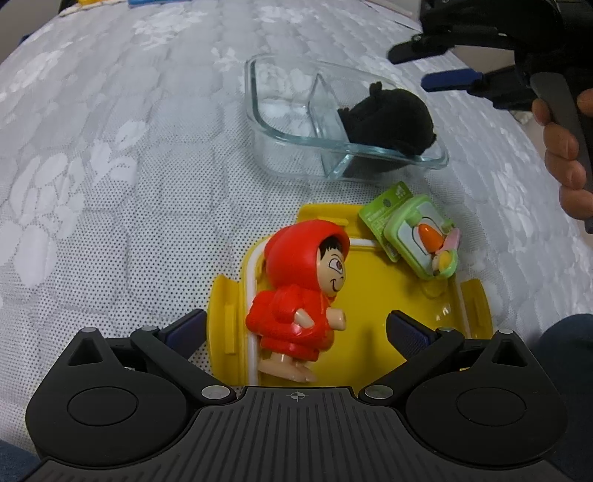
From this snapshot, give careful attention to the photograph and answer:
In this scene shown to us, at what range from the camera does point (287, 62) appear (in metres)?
0.329

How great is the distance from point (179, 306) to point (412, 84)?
0.515 meters

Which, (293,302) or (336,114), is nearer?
(293,302)

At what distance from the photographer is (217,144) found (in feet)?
0.738

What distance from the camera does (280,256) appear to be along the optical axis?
0.146 m

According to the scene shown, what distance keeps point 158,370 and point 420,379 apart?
77mm

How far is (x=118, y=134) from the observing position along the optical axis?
199 mm

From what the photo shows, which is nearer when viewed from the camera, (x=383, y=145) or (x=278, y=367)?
(x=278, y=367)

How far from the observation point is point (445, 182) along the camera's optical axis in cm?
30.0

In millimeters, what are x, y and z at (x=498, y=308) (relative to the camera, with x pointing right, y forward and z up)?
(215, 235, -68)

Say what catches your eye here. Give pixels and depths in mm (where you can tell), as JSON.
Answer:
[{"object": "black plush toy", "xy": [389, 119], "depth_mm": 203}, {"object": "divided clear glass container", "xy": [293, 115]}, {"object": "yellow tray", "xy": [374, 297], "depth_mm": 196}, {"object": "green packaged toy", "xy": [415, 232], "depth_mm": 188}]

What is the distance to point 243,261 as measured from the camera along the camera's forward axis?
0.615 feet

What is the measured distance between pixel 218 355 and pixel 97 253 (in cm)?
10.7

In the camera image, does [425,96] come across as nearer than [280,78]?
No

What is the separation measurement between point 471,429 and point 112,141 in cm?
28.5

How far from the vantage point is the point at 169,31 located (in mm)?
308

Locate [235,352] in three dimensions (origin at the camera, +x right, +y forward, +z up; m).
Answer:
(-0.035, 0.147, -0.061)

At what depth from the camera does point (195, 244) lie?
0.179 meters
